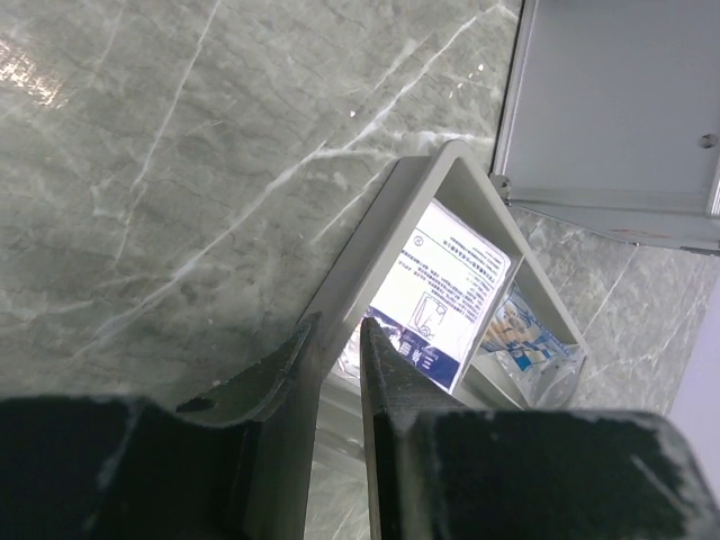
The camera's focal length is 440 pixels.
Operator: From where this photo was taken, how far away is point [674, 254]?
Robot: 53.8 cm
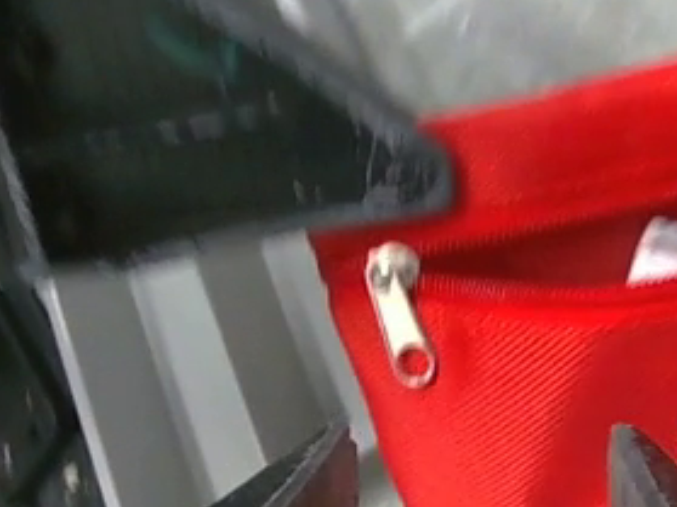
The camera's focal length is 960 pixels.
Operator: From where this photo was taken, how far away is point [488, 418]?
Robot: 19.4 cm
